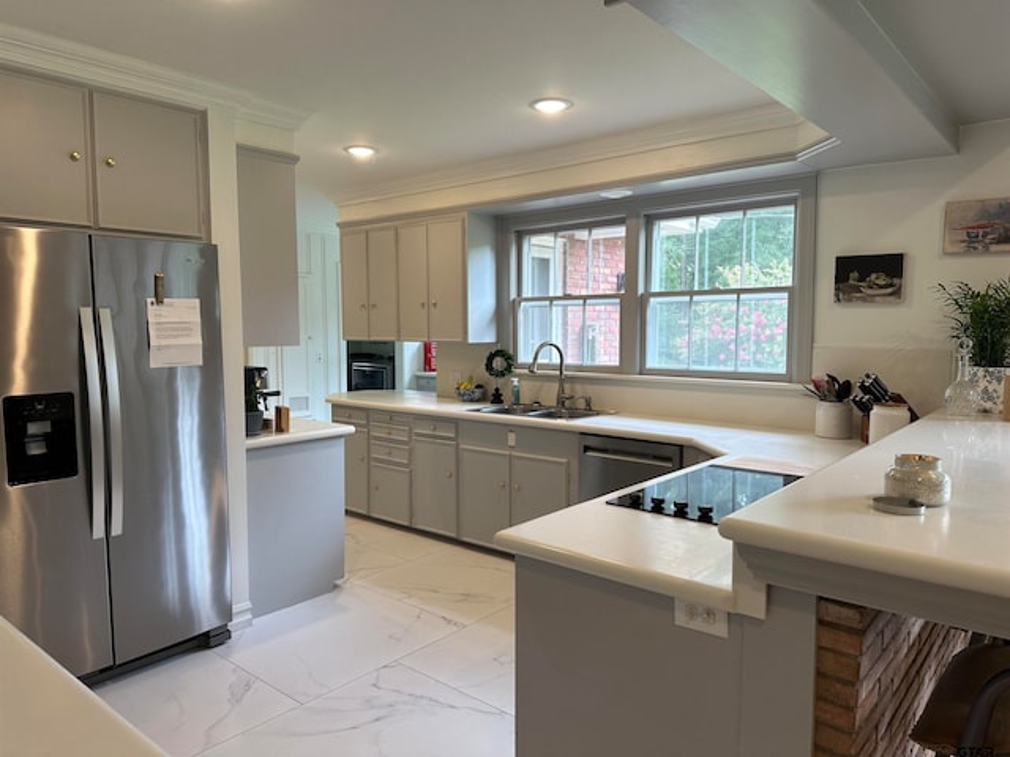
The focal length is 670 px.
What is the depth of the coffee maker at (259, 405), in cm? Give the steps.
Edge pixels: (250, 365), (253, 436)
Real size ~ 34.9 cm
Size in the image = sqrt((253 - 250)**2 + (436 - 365)**2) = 71 px
Depth = focal length * real size / size in the image = 670 * 34.9 / 71 = 329.3 cm
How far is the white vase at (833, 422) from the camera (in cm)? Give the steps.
Edge pixels: (834, 401), (834, 439)
Real size ~ 17.4 cm
Size in the image = 439 - 401 = 38 px
Depth = focal length * real size / size in the image = 670 * 17.4 / 38 = 306.8 cm
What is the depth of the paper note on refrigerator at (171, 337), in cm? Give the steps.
Edge pixels: (174, 297), (174, 367)
Real size ~ 27.8 cm
Size in the image = 367 - 297 = 70 px
Depth = focal length * real size / size in the image = 670 * 27.8 / 70 = 266.1 cm
